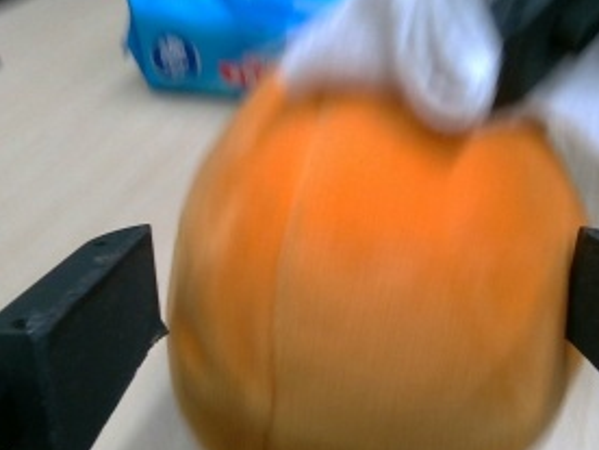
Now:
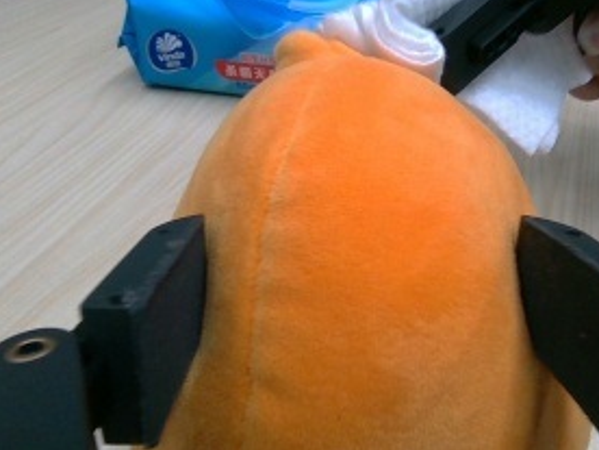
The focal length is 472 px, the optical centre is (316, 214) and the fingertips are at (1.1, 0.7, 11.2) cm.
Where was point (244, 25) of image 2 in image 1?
[247, 25]
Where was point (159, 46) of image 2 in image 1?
[163, 52]
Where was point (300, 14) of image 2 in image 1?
[306, 11]
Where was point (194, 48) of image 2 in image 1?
[197, 53]
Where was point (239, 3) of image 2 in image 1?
[243, 4]
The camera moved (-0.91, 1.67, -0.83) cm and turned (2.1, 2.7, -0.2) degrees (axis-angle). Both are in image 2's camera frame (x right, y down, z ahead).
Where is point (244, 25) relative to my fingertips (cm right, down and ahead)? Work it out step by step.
Match in image 1: (247, 25)
Lens distortion: small
With the camera's turn undone = (247, 25) rotated by (-2.1, -2.7, 0.2) degrees = (226, 43)
Parallax in x = 226 - 244 = -18 px
Pixels from centre = 226 - 316 = -90 px
Depth = (focal length * move right - pixels from centre * move ahead) / parallax = (472 * (-0.91) - (-90) * (-0.83)) / (-18) = (-429.52 - 74.7) / (-18) = -504.22 / (-18) = 28.0 cm
Right of the camera = (x - centre x) * depth / focal length = (244 - 316) * 28.0 / 472 = -4.3 cm
Down from the camera = (y - centre y) * depth / focal length = (25 - 214) * 28.0 / 472 = -11.2 cm
Offset = (right, down, depth) - fingertips = (-4.3, -11.2, 28.0) - (1.1, 0.7, 11.2) = (-5.4, -11.9, 16.8) cm
Between the fingers? no
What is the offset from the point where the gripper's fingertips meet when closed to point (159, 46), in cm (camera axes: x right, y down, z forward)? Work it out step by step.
Match in image 1: (163, 52)
Lens distortion: small
With the camera's turn undone = (163, 52) rotated by (-2.1, -2.7, 0.2) degrees = (141, 68)
Parallax in y = 68 - 46 = 22 px
Pixels from centre = 68 - 214 = -146 px
Depth = (focal length * move down - pixels from centre * move ahead) / parallax = (472 * 1.67 - (-146) * (-0.83)) / 22 = (788.24 - 121.18) / 22 = 667.06 / 22 = 30.3 cm
Right of the camera = (x - centre x) * depth / focal length = (159 - 316) * 30.3 / 472 = -10.1 cm
Down from the camera = (y - centre y) * depth / focal length = (46 - 214) * 30.3 / 472 = -10.8 cm
Offset = (right, down, depth) - fingertips = (-10.1, -10.8, 30.3) - (1.1, 0.7, 11.2) = (-11.2, -11.5, 19.1) cm
Between the fingers? no
